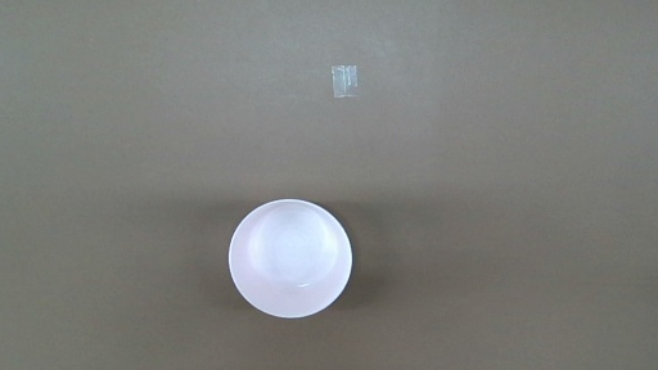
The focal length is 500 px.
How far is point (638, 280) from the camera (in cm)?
54.1
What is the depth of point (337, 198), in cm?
52.1
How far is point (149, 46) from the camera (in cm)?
48.6
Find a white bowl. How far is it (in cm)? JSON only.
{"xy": [291, 252], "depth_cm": 52.6}
